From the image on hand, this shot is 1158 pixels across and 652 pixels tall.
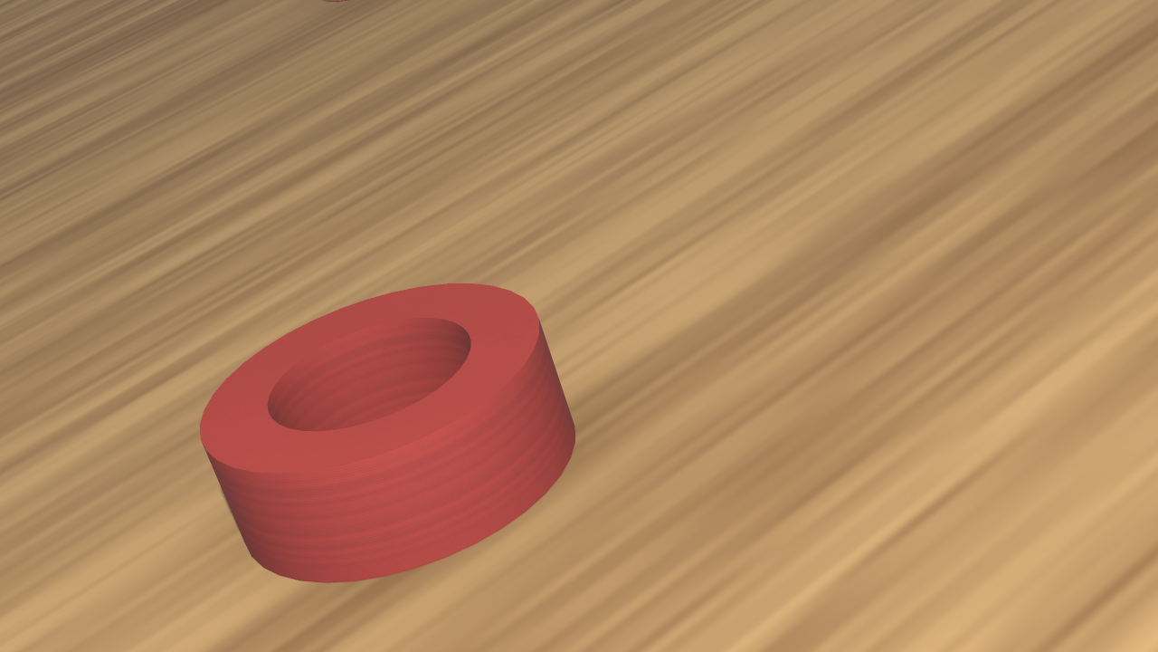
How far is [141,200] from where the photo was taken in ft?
1.556

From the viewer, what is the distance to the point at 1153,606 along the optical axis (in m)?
0.248

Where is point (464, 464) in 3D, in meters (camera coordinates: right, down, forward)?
(-0.016, 0.019, 0.299)

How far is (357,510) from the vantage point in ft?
0.978

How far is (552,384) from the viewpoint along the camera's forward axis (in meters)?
0.315

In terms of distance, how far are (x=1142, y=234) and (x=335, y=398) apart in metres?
0.128

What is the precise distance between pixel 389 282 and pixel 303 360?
6.7 cm

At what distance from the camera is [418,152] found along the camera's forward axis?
451 mm

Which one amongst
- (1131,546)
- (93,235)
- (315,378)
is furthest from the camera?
(93,235)

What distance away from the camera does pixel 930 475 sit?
0.937 ft

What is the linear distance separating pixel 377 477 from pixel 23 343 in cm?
14.9

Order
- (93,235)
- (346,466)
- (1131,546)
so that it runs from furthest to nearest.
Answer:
1. (93,235)
2. (346,466)
3. (1131,546)

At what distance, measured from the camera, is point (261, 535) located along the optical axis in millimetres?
309

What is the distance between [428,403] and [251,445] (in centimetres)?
2.7

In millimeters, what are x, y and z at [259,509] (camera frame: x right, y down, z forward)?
(-46, 26, 305)

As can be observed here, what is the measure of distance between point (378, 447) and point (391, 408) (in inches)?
1.69

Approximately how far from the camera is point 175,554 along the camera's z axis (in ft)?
1.071

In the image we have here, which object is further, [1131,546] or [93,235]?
[93,235]

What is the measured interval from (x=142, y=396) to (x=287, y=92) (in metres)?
0.148

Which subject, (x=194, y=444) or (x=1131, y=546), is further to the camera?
(x=194, y=444)

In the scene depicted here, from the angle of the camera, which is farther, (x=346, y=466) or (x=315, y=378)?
(x=315, y=378)

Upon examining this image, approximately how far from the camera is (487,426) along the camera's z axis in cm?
30.0

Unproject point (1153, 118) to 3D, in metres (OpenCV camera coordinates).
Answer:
(0.098, -0.035, 0.363)
